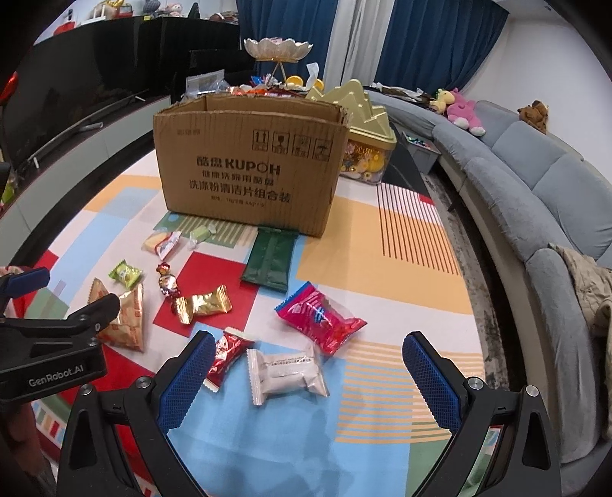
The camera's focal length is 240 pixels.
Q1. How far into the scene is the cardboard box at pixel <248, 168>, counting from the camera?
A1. 236 millimetres.

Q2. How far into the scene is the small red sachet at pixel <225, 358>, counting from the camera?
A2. 175 millimetres.

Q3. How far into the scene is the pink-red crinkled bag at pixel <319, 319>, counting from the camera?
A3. 201 millimetres.

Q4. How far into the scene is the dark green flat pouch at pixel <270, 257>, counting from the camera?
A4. 267 millimetres.

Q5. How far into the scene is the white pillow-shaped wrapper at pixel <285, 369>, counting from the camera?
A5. 171 millimetres.

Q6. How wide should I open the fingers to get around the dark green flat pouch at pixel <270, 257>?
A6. 49 millimetres.

